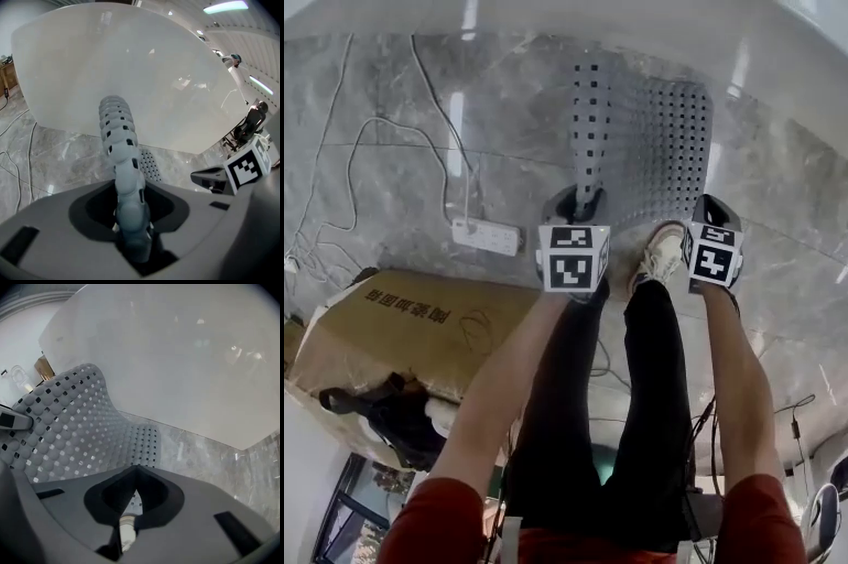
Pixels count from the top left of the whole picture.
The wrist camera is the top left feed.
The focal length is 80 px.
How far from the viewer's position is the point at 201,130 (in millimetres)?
480

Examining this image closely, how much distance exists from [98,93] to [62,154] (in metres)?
0.346

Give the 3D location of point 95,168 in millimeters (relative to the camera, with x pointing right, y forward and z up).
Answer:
(-207, 342, -134)

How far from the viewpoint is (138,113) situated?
0.356 m

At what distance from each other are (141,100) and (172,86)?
0.130 m

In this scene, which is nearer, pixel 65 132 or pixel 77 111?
pixel 77 111

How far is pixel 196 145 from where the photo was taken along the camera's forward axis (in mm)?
612

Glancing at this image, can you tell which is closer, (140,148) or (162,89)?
(162,89)

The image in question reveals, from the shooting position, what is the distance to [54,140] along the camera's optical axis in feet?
1.042

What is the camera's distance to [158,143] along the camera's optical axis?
543mm

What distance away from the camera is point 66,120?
327mm

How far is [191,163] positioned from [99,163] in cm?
67.3

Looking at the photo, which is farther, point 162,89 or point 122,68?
point 162,89

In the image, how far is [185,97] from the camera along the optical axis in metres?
0.308

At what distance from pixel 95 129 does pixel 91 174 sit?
0.765 ft

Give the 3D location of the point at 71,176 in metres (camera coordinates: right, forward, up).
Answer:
(-0.296, 0.274, -0.164)

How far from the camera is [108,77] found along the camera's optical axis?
22.5cm
